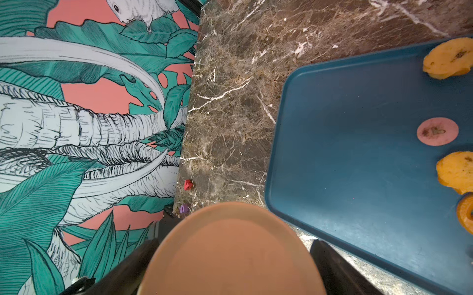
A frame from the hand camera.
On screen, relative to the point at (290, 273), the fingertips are higher.
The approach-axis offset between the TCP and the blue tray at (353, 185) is 0.138 m.
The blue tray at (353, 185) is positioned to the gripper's right.
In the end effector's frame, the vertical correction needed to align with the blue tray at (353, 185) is 0.065 m down.
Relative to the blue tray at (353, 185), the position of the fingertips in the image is lower.
